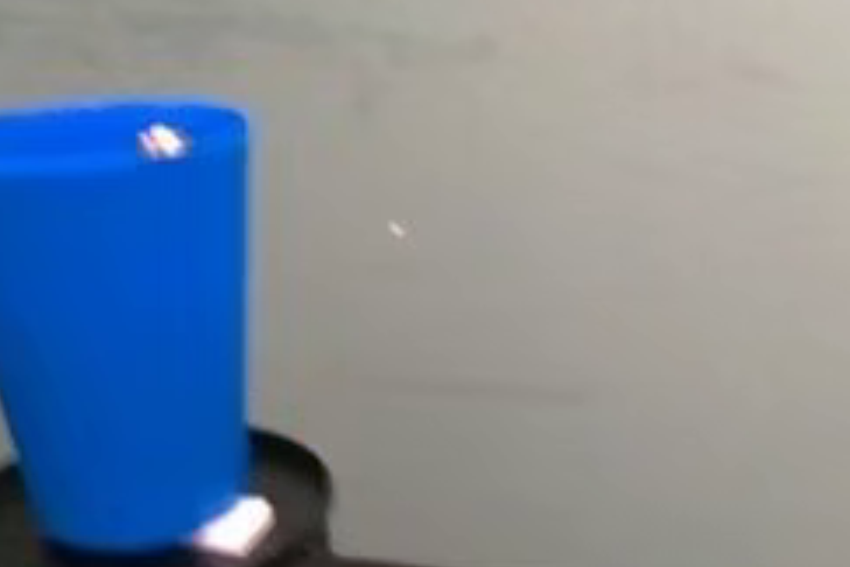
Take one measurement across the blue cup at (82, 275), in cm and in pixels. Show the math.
Actual span: about 9.3 cm
Opposite edges: (82, 106), (82, 547)
Span in the image = 547 - 106 = 441 px
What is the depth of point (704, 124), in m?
0.70
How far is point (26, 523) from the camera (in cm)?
29.3
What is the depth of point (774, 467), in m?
0.76
